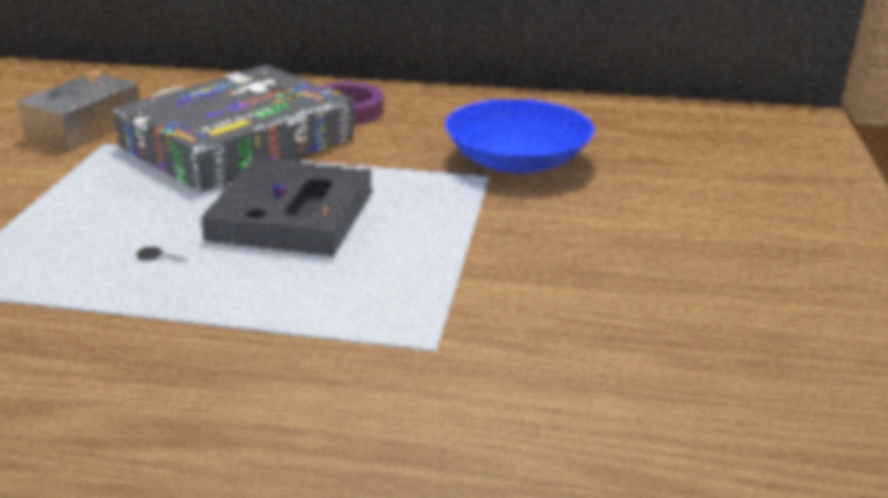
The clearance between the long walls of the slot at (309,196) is 0.032 metres.
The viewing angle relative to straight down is 61°.
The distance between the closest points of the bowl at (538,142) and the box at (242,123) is 0.126 metres.
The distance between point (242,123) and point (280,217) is 0.211 metres.
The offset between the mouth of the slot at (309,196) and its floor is 0.022 metres.
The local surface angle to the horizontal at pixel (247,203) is 3°.
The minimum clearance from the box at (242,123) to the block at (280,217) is 0.016 metres.
